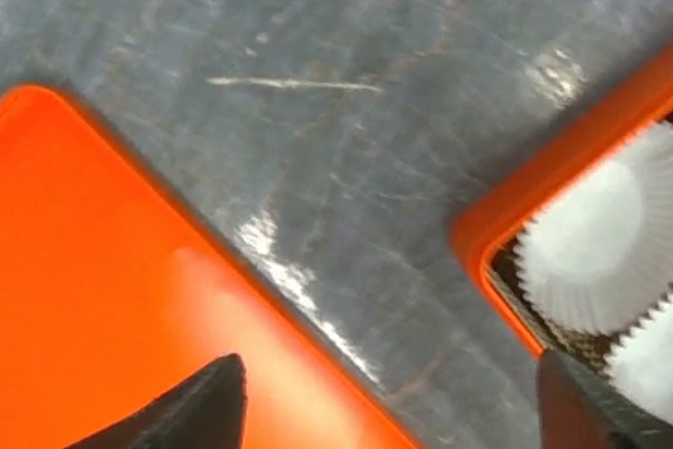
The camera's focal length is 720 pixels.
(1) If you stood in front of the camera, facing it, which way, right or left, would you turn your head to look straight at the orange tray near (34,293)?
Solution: Right
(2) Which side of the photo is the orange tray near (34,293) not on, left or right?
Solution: Right
